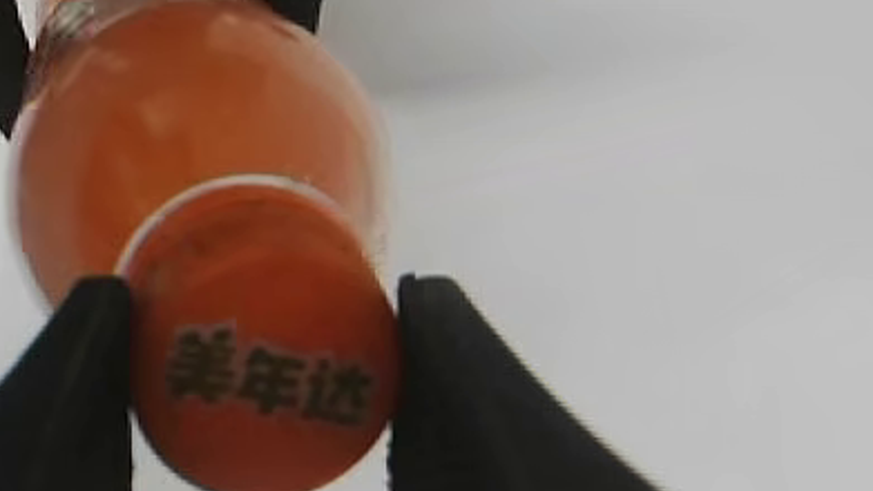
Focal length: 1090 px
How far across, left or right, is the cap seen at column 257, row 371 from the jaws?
left: 1 mm
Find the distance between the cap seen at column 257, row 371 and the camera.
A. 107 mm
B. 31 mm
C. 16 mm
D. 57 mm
A.
